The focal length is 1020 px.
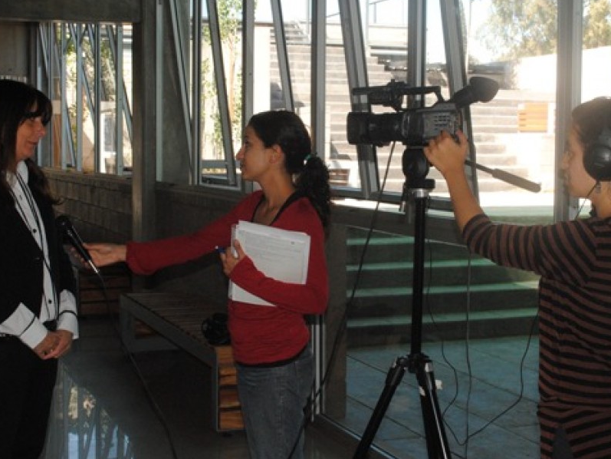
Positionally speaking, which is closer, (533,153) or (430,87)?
(430,87)

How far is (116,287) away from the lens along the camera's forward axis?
30.2 ft

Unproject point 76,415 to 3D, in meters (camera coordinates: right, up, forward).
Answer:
(-1.27, -1.03, 5.68)

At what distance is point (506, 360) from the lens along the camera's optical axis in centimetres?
388

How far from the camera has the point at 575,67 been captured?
3.67 m

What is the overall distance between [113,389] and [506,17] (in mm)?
3440

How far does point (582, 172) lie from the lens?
6.62 ft

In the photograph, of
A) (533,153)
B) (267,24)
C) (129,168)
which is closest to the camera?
(533,153)

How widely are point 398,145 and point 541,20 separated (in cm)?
186

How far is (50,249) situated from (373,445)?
225 centimetres

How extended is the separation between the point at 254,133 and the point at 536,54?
149cm

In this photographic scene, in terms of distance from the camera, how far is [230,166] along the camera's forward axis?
26.7ft

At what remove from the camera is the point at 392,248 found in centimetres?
487

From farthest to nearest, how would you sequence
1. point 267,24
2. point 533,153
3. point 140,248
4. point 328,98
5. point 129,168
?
point 129,168 → point 267,24 → point 328,98 → point 533,153 → point 140,248

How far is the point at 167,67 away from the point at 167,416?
4.38m

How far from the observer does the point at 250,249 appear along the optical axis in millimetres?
2770

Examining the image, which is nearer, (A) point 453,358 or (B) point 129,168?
(A) point 453,358

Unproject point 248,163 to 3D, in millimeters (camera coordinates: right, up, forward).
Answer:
(-164, 192, 2957)

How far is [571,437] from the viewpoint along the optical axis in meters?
1.99

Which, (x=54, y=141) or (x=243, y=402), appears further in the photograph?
(x=54, y=141)

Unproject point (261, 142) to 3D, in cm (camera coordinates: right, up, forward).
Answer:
(-13, 25, 295)

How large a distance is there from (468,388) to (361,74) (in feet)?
7.04

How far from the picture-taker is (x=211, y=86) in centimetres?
836
